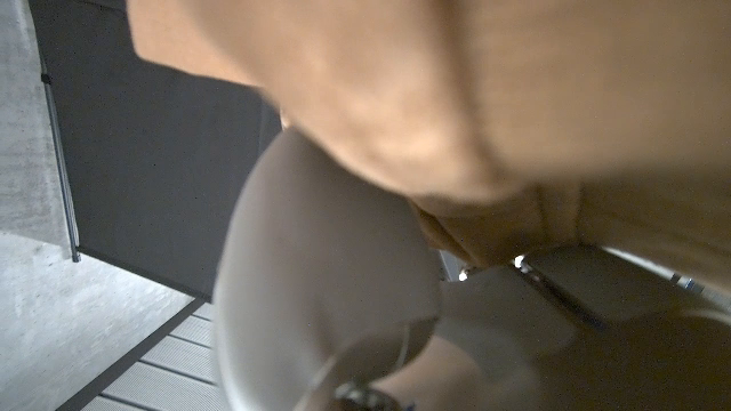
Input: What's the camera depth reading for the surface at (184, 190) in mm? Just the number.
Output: 807
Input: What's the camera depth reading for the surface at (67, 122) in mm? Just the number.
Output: 784
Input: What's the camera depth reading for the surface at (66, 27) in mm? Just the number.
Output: 685
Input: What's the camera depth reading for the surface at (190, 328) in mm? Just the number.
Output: 1589
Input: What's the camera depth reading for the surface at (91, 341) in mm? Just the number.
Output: 1144
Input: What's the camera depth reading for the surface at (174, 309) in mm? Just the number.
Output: 1635
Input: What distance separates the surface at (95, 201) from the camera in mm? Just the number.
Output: 869
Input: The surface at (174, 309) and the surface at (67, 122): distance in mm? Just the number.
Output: 1222
